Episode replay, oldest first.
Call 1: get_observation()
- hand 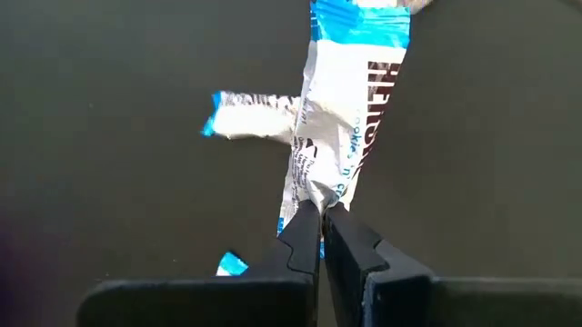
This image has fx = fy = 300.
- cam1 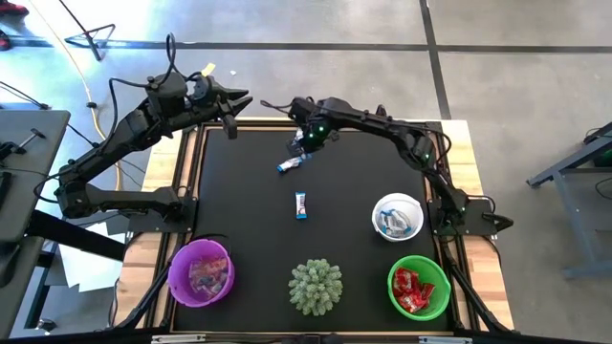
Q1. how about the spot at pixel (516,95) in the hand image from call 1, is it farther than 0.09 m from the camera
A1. Yes.

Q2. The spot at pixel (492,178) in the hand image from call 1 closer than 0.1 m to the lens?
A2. No.

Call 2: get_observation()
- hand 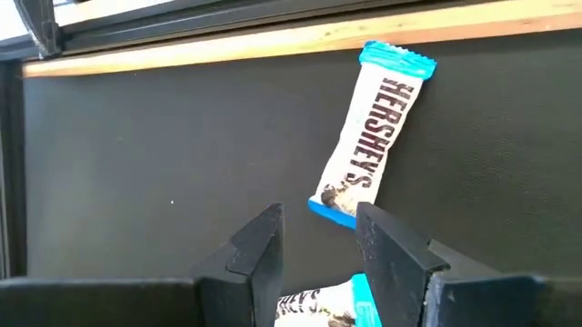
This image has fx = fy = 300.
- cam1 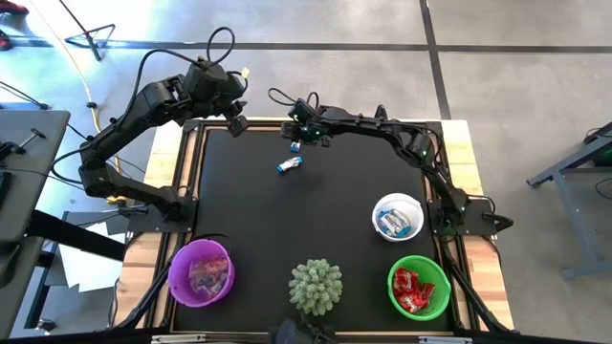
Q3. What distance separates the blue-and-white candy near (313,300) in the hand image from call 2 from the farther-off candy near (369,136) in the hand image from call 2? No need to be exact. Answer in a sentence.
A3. The direct distance between the blue-and-white candy near (313,300) in the hand image from call 2 and the farther-off candy near (369,136) in the hand image from call 2 works out to 0.09 m.

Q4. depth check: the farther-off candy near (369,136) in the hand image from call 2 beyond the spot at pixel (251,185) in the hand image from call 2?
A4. No.

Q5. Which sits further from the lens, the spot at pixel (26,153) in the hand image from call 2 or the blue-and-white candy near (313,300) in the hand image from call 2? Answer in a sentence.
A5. Between the blue-and-white candy near (313,300) in the hand image from call 2 and the spot at pixel (26,153) in the hand image from call 2, the one lying at greater depth is the spot at pixel (26,153) in the hand image from call 2.

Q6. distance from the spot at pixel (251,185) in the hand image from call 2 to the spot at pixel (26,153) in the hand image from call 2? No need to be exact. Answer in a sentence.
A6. The Euclidean distance from the spot at pixel (251,185) in the hand image from call 2 to the spot at pixel (26,153) in the hand image from call 2 measures 0.28 m.

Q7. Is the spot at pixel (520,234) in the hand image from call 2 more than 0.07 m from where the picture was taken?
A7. Yes.

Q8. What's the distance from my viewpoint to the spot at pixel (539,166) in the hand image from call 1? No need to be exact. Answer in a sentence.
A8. Seen from the camera, the spot at pixel (539,166) in the hand image from call 1 lies at a depth of 0.17 m.

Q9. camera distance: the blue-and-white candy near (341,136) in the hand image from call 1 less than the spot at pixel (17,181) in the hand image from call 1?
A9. Yes.

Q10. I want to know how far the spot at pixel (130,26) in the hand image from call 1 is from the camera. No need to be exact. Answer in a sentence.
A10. The depth of the spot at pixel (130,26) in the hand image from call 1 is 0.22 m.

